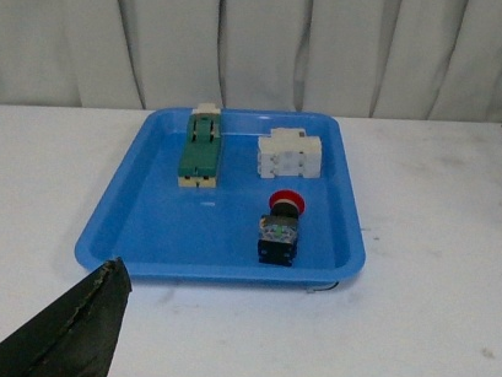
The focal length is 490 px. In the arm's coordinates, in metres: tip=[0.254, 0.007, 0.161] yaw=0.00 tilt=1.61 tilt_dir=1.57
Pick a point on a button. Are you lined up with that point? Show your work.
Button: pixel (281, 224)
Going straight down, the gripper lands: below the image
Gap right in the image ≈ 0.008 m
Gap up in the image ≈ 0.314 m
Image right, in the arm's axes = (cos(yaw), sin(yaw)) = (cos(0.00), sin(0.00)) = (1.000, 0.000)
Image up, in the arm's axes = (-sin(yaw), cos(yaw)) = (0.000, 1.000)
Move = gap right × image right + gap up × image up = 0.008 × (1.000, 0.000) + 0.314 × (0.000, 1.000) = (0.008, 0.314) m
New position = tip + move = (0.254, 0.007) + (0.008, 0.314) = (0.262, 0.321) m
Length of the move = √(0.008² + 0.314²) = 0.314 m
Lined up (within 0.02 m)? 0.314 ≥ 0.02, so no
